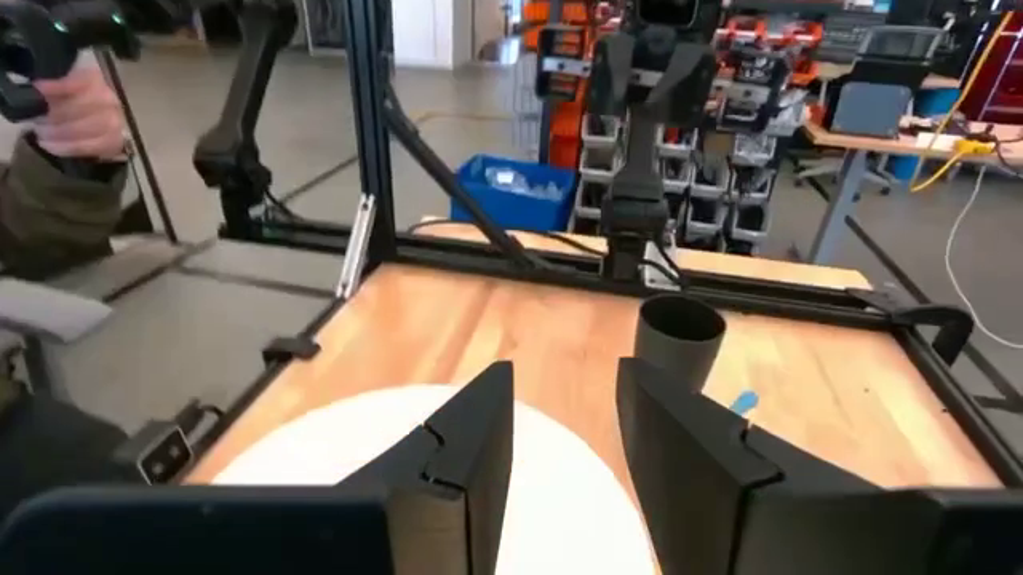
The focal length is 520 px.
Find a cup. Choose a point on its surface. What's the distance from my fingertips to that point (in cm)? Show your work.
Where the fingertips would meet: pixel (562, 377), depth ~ 10.9 cm
Cup: pixel (688, 344), depth ~ 42.5 cm
Ahead = object depth - fingertip depth = 42.5 - 10.9 = 31.6 cm
Right of the fingertips ~ 13.4 cm
Down from the fingertips ~ 2.7 cm
Total distance = sqrt(ahead**2 + right**2 + down**2) = sqrt(31.6**2 + 13.4**2 + 2.7**2) = 34.4 cm
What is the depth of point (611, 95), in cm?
35.9
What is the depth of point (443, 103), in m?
4.49
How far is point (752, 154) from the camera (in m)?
2.06
